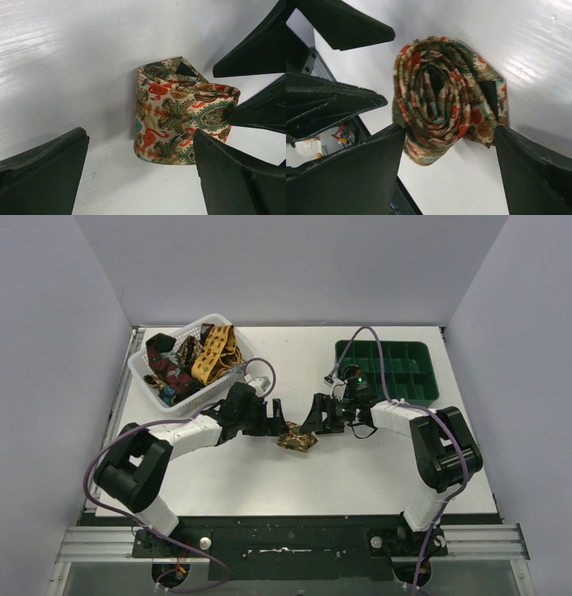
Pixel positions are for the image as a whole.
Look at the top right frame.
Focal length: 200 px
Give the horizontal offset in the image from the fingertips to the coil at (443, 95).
Left 0.5 cm

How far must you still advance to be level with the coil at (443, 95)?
Approx. 2.9 cm

